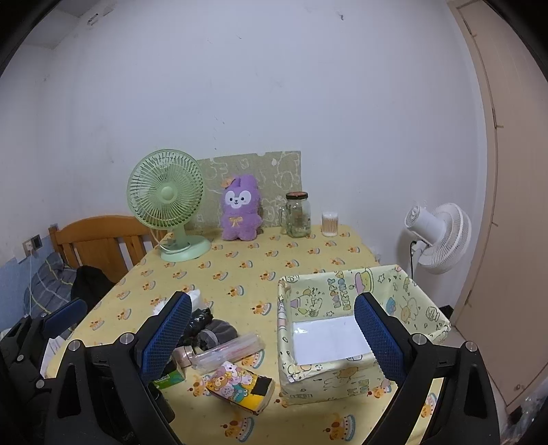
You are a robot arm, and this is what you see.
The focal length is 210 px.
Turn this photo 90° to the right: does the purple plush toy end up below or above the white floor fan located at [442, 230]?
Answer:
Above.
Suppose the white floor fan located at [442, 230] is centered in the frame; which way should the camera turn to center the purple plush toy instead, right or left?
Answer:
Left.
